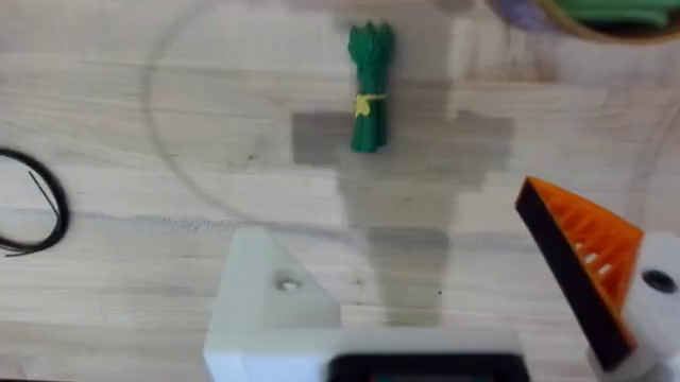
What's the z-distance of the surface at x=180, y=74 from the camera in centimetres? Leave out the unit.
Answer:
32.4
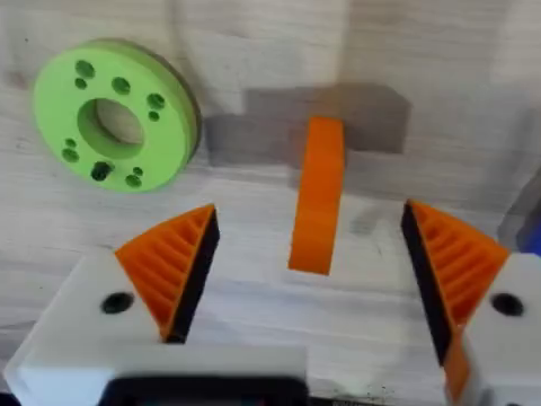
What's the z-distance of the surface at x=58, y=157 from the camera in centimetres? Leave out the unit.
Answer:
25.6
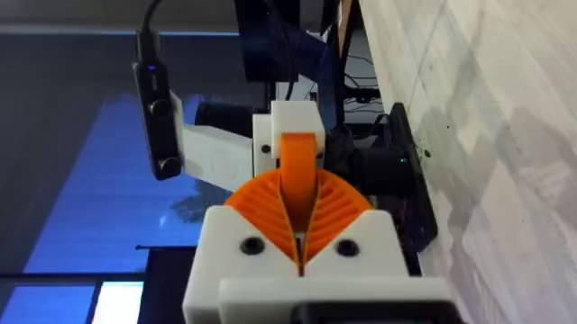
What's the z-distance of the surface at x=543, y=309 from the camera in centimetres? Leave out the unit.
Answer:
21.7
